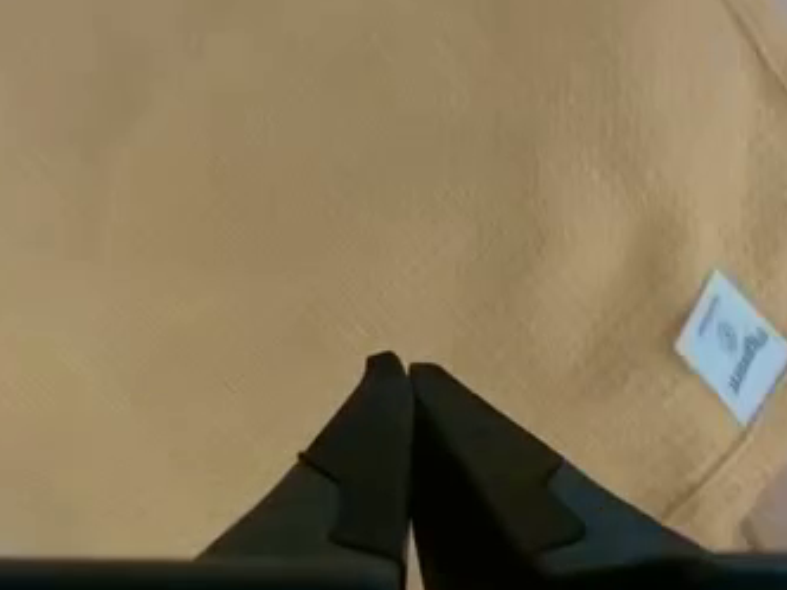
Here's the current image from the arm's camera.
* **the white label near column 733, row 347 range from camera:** 7.8 inches.
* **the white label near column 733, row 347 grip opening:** 1.2 inches.
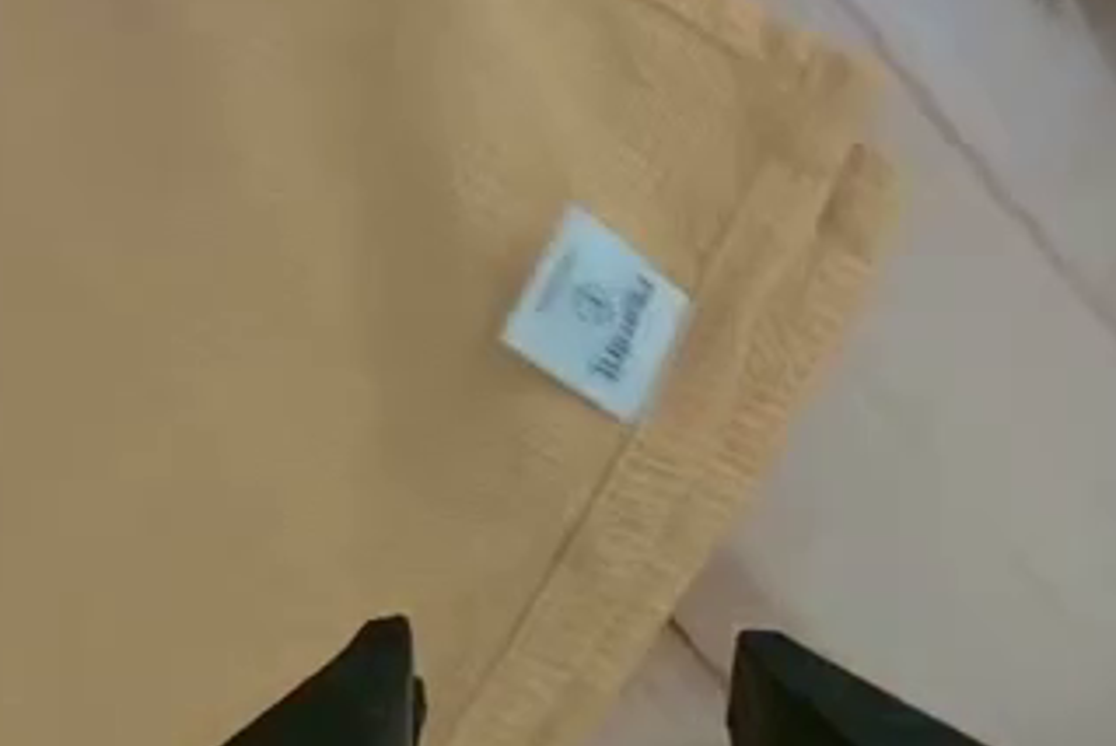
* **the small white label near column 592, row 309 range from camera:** 8.3 inches.
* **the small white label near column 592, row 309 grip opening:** 1.1 inches.
